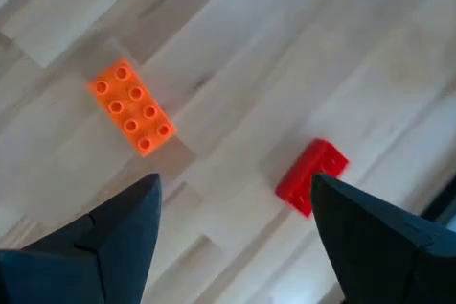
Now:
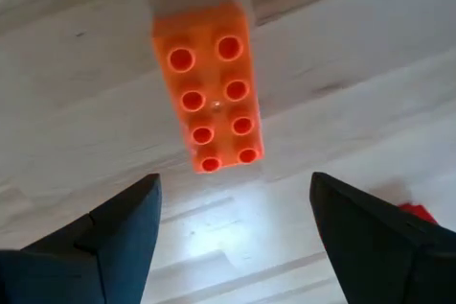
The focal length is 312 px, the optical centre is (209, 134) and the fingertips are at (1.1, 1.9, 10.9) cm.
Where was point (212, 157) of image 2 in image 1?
[143, 138]
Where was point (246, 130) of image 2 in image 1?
[154, 114]
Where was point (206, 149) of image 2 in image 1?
[138, 135]
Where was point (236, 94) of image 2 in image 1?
[137, 96]
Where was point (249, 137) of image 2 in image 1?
[160, 119]
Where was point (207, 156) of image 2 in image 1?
[140, 139]
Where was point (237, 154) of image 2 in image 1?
[157, 132]
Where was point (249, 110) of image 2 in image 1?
[150, 102]
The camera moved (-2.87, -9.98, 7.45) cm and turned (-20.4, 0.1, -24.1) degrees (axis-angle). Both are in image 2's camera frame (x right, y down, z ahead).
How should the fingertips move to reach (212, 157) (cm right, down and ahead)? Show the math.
Same point in image 1: (143, 138)
Lens distortion: small
Corrected for the turn = (143, 138) rotated by (20.4, -0.1, 24.1) degrees = (166, -5)
Shift in y = -5 − 157 = -162 px
Pixels from centre = -5 − 134 = -139 px
Depth = (focal length × move down − pixels from centre × move ahead) ÷ shift = (312 × (-9.98) − (-139) × 7.45) ÷ (-162) = (-3113.76 − (-1035.55)) ÷ (-162) = -2078.21 ÷ (-162) = 12.8 cm
Right of the camera = (x − centre x) × depth ÷ focal length = (212 − 209) × 12.8 ÷ 312 = 0.1 cm
Down from the camera = (y − centre y) × depth ÷ focal length = (157 − 134) × 12.8 ÷ 312 = 0.9 cm
From the fingertips = (right, down, depth) − fingertips = (0.1, 0.9, 12.8) − (1.1, 1.9, 10.9) = (-1.0, -1.0, 1.9) cm
Is that point where the fingertips would close? no
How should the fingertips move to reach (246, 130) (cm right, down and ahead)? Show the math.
Same point in image 1: (154, 114)
Lens distortion: small
Corrected for the turn = (154, 114) rotated by (20.4, -0.1, 24.1) degrees = (187, -26)
Shift in y = -26 − 130 = -156 px
Pixels from centre = -26 − 134 = -160 px
Depth = (focal length × move down − pixels from centre × move ahead) ÷ shift = (312 × (-9.98) − (-160) × 7.45) ÷ (-156) = (-3113.76 − (-1192)) ÷ (-156) = -1921.76 ÷ (-156) = 12.3 cm
Right of the camera = (x − centre x) × depth ÷ focal length = (246 − 209) × 12.3 ÷ 312 = 1.5 cm
Down from the camera = (y − centre y) × depth ÷ focal length = (130 − 134) × 12.3 ÷ 312 = -0.2 cm
From the fingertips = (right, down, depth) − fingertips = (1.5, -0.2, 12.3) − (1.1, 1.9, 10.9) = (0.4, -2.1, 1.4) cm
Is that point where the fingertips would close? no
